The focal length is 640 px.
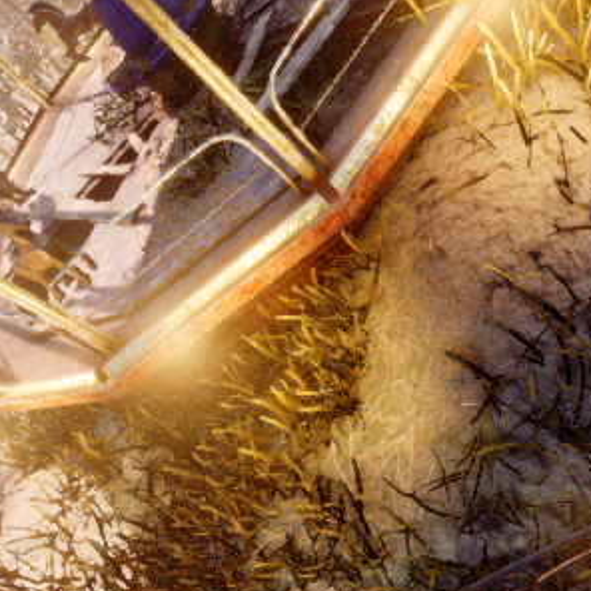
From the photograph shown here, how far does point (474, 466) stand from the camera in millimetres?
3339

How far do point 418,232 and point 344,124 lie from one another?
0.86 meters

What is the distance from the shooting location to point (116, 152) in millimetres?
7438

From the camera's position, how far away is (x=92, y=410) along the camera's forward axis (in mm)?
6299

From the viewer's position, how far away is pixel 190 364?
17.0 ft

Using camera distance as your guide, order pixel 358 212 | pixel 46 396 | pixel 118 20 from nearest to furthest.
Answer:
pixel 358 212 < pixel 46 396 < pixel 118 20

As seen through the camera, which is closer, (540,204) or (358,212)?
(540,204)

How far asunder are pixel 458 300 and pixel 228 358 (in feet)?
7.06

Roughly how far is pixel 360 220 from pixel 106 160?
4.07m

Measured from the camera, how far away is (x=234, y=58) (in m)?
6.63

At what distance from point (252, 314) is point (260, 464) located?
1162mm

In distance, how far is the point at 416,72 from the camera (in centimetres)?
394

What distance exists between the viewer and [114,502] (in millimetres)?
5451

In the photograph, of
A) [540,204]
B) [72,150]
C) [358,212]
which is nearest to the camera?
[540,204]

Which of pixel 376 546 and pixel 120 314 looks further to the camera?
pixel 120 314

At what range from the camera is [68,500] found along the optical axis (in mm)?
6162

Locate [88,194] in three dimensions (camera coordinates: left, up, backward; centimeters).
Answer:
(215, 104, -741)

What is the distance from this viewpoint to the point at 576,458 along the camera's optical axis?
2.94m

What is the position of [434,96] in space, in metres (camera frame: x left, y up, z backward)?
(-0.87, 1.19, -3.96)

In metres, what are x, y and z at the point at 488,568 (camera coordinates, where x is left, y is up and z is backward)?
(-0.91, -1.29, -2.80)

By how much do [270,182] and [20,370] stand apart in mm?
2759

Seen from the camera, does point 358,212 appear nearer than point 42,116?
Yes

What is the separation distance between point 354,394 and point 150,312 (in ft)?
5.53
